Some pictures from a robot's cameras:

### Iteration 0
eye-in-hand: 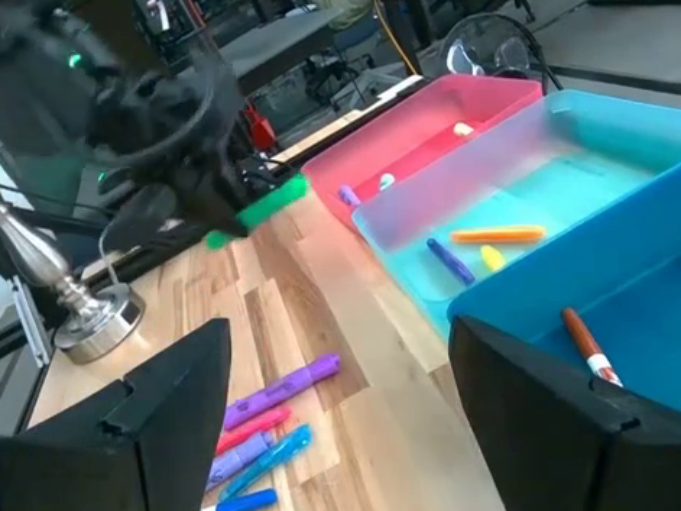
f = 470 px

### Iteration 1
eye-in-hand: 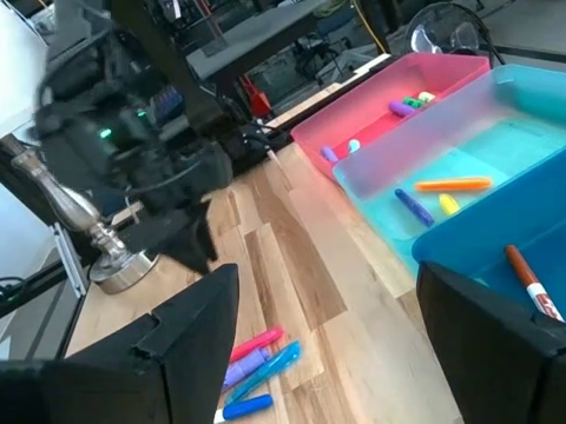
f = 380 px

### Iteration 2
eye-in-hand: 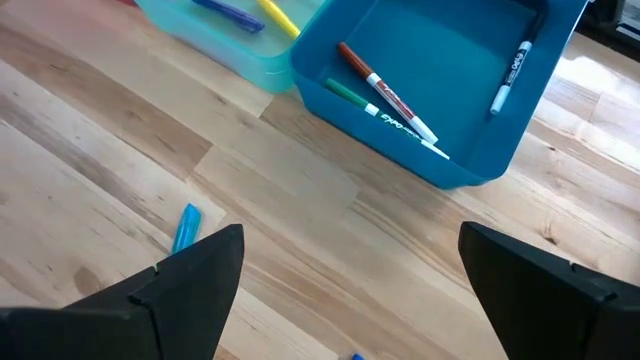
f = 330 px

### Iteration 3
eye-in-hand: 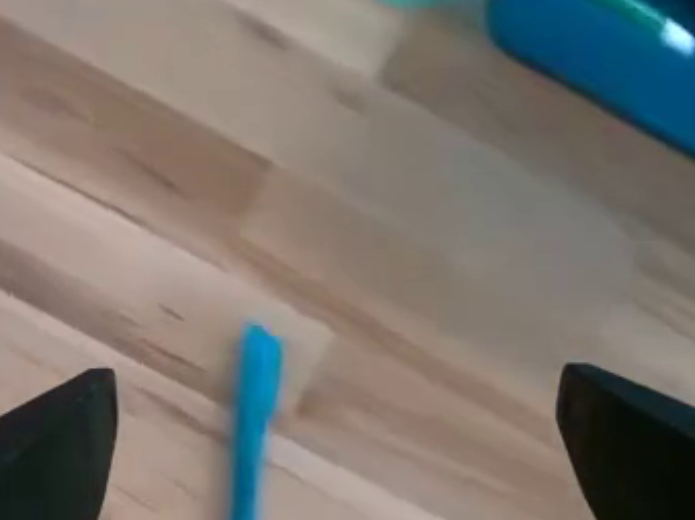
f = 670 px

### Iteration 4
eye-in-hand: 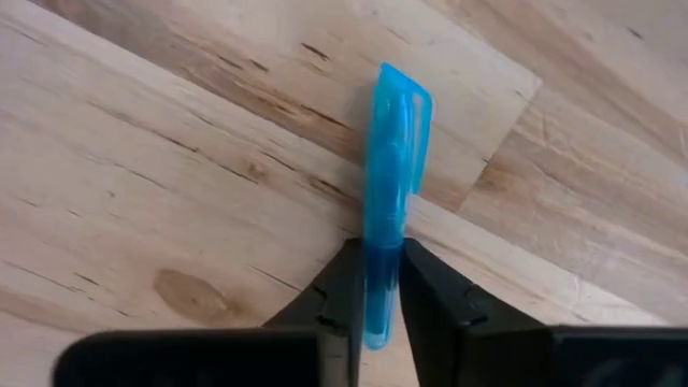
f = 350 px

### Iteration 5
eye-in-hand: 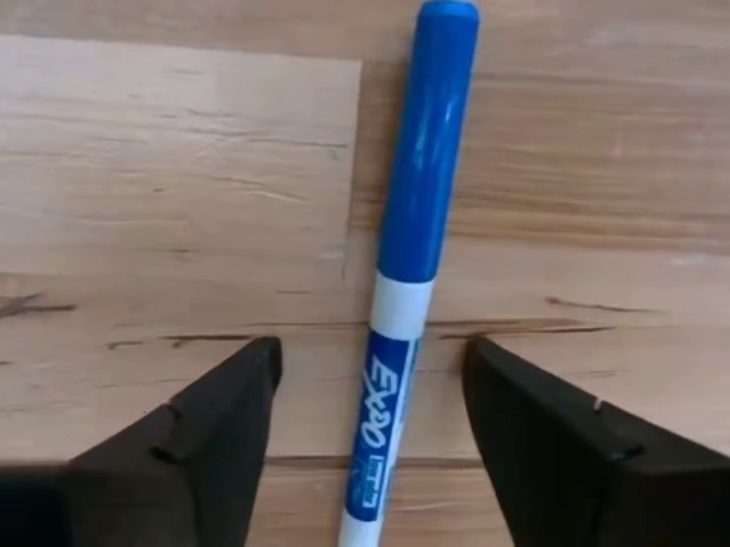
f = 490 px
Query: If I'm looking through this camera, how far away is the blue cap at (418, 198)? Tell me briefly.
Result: Depth: 7.8 cm.
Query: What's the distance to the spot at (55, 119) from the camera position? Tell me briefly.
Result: About 7.1 cm.
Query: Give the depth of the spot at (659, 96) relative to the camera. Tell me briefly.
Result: Depth: 8.3 cm.
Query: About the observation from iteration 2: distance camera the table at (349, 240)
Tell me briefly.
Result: It's about 27.8 cm away.
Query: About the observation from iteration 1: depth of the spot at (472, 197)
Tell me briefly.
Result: It's roughly 40.6 cm from the lens.
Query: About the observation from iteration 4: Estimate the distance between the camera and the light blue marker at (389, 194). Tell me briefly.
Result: I'd estimate 7.9 cm.
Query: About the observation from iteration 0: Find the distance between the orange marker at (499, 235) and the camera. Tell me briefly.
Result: 44.8 cm, roughly.
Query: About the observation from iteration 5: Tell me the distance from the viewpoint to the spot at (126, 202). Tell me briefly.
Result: Maybe 7.8 cm.
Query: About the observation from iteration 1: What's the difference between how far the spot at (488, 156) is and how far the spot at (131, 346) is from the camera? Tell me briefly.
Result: That's about 37.9 cm.
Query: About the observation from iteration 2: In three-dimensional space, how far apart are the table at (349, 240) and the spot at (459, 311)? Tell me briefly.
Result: They're about 10.6 cm apart.
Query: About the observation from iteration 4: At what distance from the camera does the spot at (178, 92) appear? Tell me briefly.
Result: The camera is 7.1 cm from the spot at (178, 92).
